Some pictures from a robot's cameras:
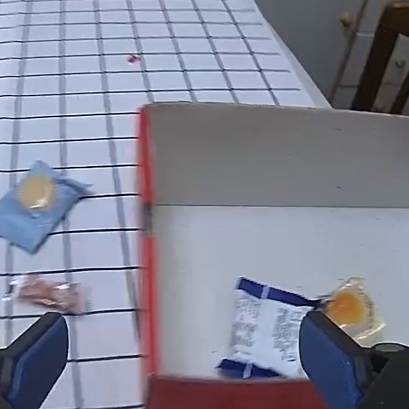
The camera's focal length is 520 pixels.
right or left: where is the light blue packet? left
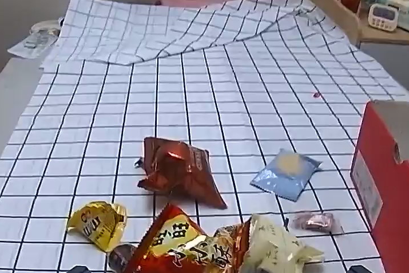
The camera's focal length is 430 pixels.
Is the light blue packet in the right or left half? right
